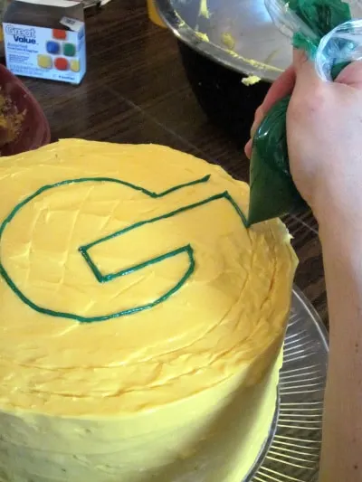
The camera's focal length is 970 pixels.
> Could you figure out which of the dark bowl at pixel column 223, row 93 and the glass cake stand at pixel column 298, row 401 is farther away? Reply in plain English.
Seen from the camera, of the dark bowl at pixel column 223, row 93 and the glass cake stand at pixel column 298, row 401 the further one is the dark bowl.
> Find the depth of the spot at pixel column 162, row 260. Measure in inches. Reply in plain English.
The camera is separated from the spot at pixel column 162, row 260 by 29.1 inches.
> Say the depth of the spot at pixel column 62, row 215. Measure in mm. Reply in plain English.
From where the picture was taken, the spot at pixel column 62, row 215 is about 770 millimetres away.
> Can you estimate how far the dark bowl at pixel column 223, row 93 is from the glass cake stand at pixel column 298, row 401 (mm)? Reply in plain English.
The actual distance between the glass cake stand at pixel column 298, row 401 and the dark bowl at pixel column 223, row 93 is close to 358 millimetres.
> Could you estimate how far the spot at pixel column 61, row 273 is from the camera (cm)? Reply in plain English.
The spot at pixel column 61, row 273 is at a depth of 72.8 centimetres.
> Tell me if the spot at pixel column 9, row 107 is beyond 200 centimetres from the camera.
No
